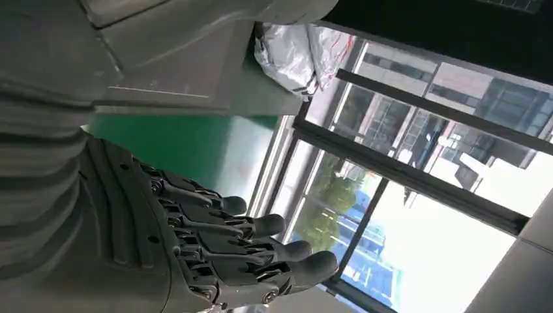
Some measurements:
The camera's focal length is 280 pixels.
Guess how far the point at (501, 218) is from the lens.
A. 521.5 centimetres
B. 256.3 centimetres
B.
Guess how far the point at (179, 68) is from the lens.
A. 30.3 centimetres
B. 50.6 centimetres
A.
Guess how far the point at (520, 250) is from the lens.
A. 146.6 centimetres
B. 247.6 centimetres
B.
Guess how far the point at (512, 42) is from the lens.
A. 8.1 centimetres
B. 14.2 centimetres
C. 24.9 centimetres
C.
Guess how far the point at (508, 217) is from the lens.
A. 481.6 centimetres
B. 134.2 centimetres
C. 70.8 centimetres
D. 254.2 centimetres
D.
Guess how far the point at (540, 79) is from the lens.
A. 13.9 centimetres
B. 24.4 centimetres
B.
